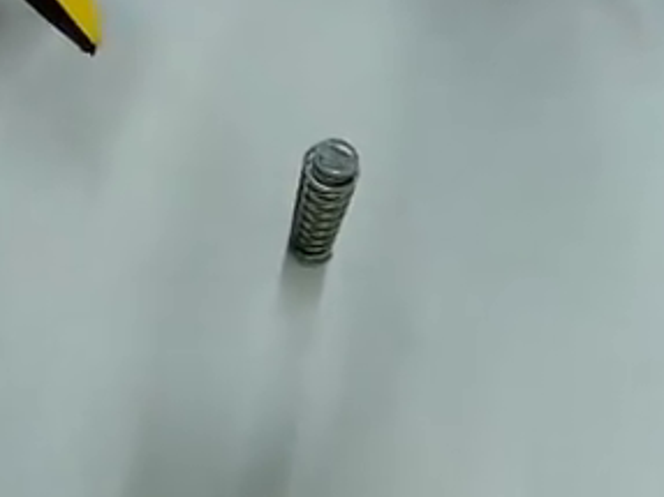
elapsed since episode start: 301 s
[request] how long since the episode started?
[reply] 301 s
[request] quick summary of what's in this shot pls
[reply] A small metal coil spring standing on a plain pale grey surface, with a yellow and black tip poking in at the top left corner.
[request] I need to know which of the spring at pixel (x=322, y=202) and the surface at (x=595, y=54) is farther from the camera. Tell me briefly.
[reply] I'd go with the surface at (x=595, y=54).
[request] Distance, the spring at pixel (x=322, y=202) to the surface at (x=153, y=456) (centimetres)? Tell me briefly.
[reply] Somewhere around 9.6 centimeters.
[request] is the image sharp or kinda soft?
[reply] It's fairly soft and a bit blurry.
